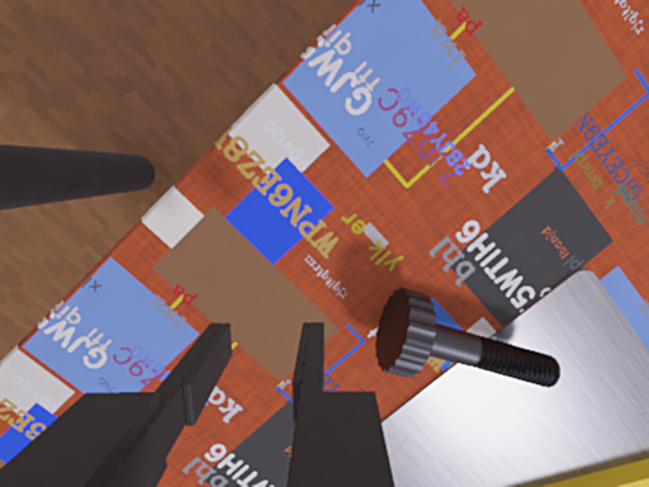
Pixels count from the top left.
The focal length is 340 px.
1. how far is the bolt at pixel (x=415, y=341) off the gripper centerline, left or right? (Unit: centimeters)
Right: 5.5cm
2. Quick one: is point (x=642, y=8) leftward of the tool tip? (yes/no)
No
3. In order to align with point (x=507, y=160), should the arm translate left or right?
Right
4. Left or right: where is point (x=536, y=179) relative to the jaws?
Right
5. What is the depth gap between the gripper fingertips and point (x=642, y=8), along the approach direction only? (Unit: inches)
Approx. 2.7in
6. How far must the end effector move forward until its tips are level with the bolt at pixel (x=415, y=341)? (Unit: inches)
Approx. 0.9in
